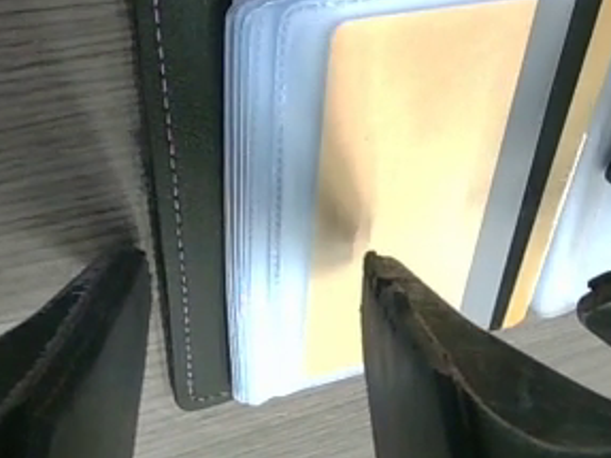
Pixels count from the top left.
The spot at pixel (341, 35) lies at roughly 0.12 m from the camera.
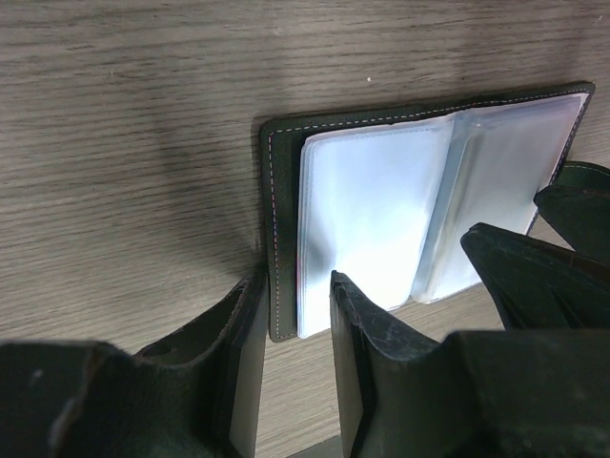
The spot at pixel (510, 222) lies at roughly 0.18 m from the camera.
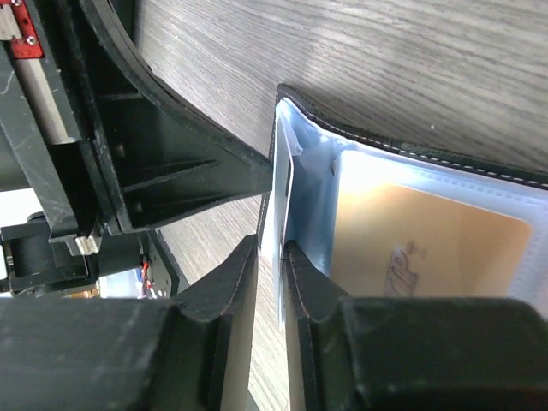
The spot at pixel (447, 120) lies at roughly 0.12 m from the camera.
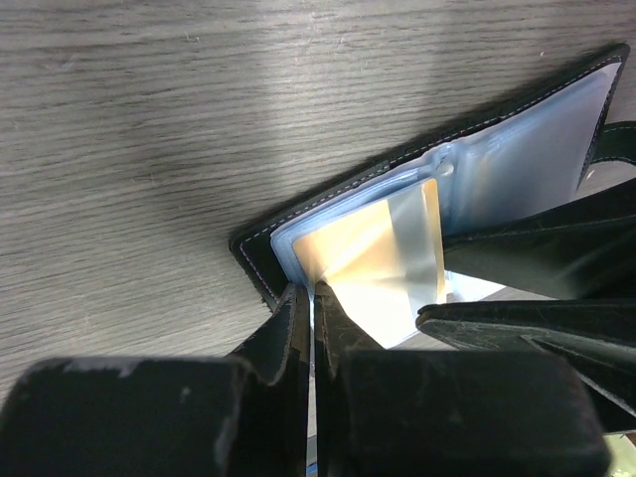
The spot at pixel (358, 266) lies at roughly 0.15 m from the camera.
